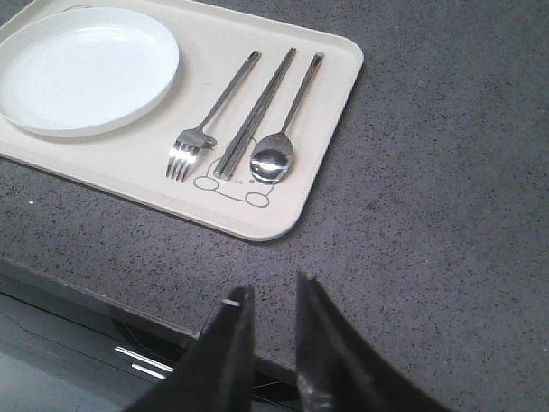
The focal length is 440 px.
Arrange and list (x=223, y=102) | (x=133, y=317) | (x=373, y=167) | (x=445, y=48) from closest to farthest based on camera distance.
(x=133, y=317), (x=373, y=167), (x=223, y=102), (x=445, y=48)

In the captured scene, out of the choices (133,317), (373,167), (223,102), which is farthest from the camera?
(223,102)

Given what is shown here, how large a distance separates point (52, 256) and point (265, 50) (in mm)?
298

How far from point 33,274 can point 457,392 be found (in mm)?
304

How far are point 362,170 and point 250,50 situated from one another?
0.638ft

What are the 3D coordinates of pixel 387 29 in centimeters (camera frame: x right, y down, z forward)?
(13.0, -20.2, 51.0)

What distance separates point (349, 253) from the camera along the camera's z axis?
343 mm

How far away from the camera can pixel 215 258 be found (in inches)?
13.31

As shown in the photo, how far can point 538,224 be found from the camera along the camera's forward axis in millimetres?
362

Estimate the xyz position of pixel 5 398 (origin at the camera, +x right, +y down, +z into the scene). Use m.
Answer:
(-0.562, 0.403, 0.937)

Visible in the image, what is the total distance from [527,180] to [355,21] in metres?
0.263

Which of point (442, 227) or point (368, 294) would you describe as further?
point (442, 227)

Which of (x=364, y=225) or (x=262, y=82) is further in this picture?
(x=262, y=82)

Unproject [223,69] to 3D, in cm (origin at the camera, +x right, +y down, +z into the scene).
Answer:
(-5.3, -14.3, 46.3)

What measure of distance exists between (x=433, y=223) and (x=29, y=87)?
398 mm

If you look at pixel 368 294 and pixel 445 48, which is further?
pixel 445 48

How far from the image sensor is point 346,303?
32.1 centimetres

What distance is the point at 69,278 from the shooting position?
32.6 cm

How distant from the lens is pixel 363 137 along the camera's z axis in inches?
16.25

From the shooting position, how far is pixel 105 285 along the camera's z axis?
0.323 m

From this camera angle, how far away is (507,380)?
29.3 cm

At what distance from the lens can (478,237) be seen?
0.354 meters

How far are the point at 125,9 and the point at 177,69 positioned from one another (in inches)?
5.15
